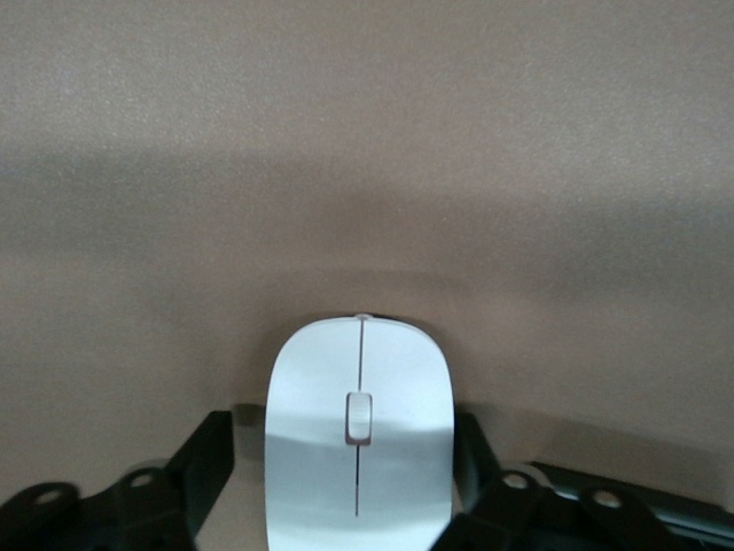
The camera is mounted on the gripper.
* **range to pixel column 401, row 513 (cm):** 13
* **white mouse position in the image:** column 359, row 432
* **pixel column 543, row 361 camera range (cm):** 14
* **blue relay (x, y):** not in this picture
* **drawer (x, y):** not found
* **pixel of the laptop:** laptop not visible
